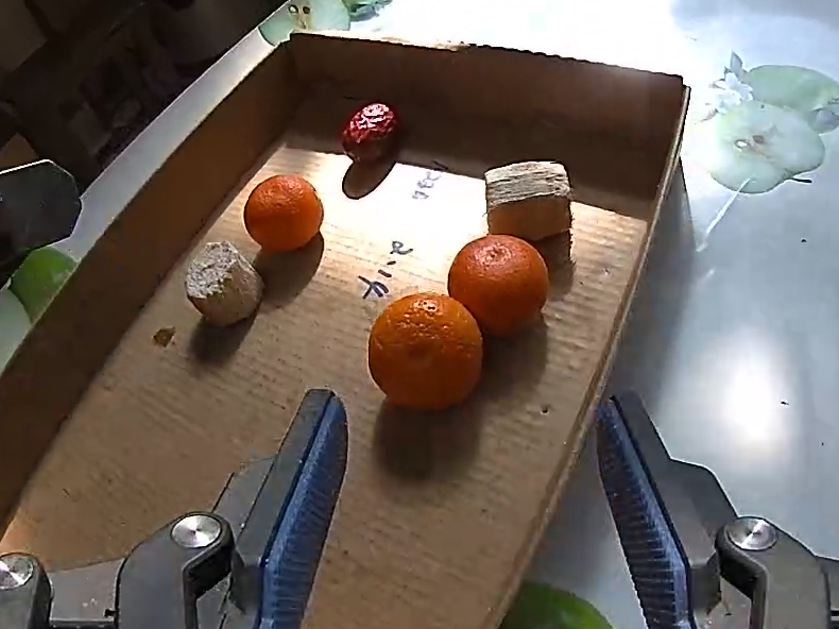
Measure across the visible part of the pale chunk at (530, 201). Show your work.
Actual size: about 3.0 cm
Opposite edges: (487, 204), (571, 200)
Size in pixels = sqrt((571 - 487)^2 + (204 - 200)^2) = 84 px
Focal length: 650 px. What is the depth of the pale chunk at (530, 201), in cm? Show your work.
Distance from the camera = focal length * actual size / size in pixels = 650 * 3.0 / 84 = 23.2 cm
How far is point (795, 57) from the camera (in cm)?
28.4
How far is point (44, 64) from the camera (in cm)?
124.8
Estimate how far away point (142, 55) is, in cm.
145.9
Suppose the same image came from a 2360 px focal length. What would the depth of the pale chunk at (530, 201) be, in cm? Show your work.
Distance from the camera = focal length * actual size / size in pixels = 2360 * 3.0 / 84 = 84.3 cm
